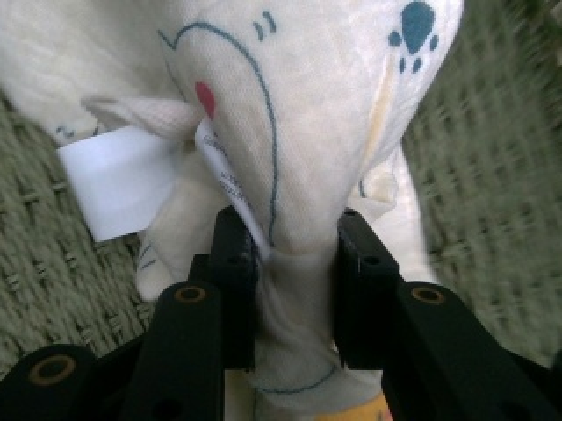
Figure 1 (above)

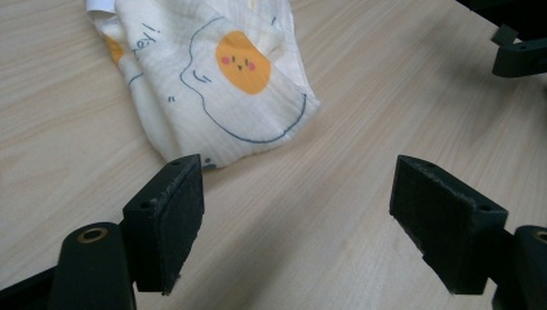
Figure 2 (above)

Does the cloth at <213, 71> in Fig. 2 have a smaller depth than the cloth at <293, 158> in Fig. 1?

no

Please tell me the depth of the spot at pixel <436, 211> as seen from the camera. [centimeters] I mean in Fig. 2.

7.7 centimetres

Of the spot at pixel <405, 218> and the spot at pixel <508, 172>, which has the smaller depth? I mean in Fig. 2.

the spot at pixel <405, 218>

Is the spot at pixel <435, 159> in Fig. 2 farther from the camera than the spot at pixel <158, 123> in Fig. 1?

yes

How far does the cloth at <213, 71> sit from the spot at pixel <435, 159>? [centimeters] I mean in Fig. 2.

16.5 centimetres

